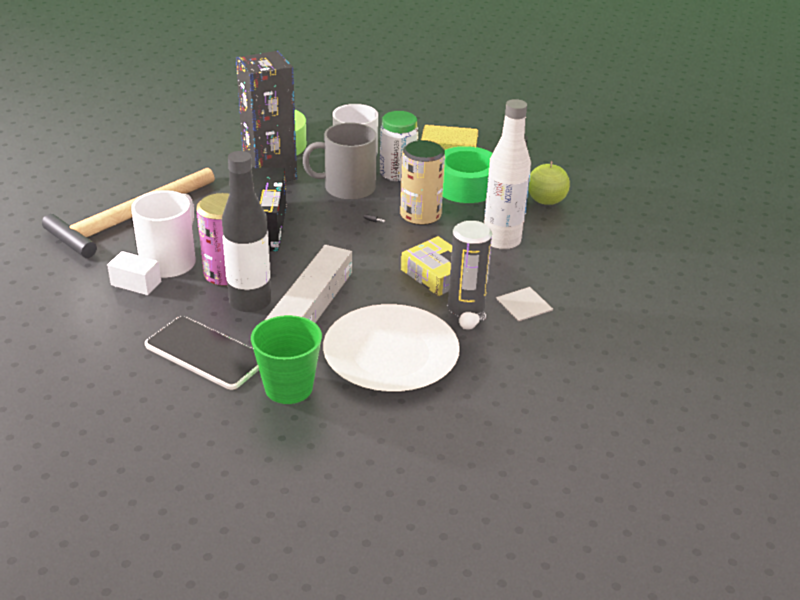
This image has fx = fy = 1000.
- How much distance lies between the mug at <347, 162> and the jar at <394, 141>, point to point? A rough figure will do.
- Approx. 0.1m.
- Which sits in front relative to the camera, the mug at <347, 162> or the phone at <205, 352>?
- The phone.
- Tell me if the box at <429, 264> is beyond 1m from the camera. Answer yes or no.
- Yes.
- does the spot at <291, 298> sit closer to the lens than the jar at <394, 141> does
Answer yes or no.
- Yes.
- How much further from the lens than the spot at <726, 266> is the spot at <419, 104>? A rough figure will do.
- Approx. 0.4m.
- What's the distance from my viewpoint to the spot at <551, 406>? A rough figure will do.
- Approx. 1.3m.
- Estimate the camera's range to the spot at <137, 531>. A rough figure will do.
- Approx. 1.1m.
